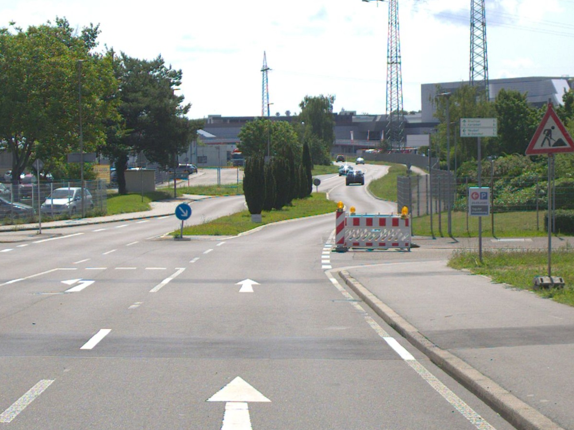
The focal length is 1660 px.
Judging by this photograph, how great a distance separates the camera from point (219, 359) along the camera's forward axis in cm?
1682

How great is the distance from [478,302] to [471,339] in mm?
6410

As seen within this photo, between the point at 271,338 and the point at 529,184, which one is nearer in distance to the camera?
the point at 271,338

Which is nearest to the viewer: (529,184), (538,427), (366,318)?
(538,427)

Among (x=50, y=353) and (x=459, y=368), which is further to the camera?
(x=50, y=353)

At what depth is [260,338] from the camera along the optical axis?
19159mm

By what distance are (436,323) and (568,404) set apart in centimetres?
841

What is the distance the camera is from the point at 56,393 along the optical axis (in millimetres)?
13661

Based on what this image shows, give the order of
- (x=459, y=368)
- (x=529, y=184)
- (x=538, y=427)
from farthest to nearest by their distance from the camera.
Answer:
1. (x=529, y=184)
2. (x=459, y=368)
3. (x=538, y=427)

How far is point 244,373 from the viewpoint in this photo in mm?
15398

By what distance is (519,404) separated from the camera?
12421mm

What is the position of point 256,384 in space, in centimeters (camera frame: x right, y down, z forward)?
(-27, 147, 1444)

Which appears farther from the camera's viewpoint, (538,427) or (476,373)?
(476,373)

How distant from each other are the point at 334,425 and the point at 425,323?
8.94 metres

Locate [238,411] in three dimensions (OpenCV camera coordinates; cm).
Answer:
(-37, 147, 1247)

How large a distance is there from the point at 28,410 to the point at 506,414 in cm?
362

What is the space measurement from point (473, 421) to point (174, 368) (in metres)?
4.37

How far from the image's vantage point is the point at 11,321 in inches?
871

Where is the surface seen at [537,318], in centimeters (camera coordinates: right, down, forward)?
(310, 128, 2067)

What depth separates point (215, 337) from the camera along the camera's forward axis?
19511 millimetres

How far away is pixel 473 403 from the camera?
1330 cm

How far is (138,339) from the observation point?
1881cm

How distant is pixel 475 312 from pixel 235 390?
8.81m
